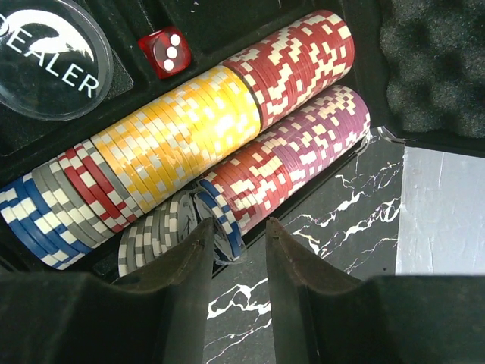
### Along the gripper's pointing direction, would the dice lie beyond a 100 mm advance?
No.

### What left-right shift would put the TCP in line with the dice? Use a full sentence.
The lateral offset of the dice from the gripper fingertips is 32 mm left.

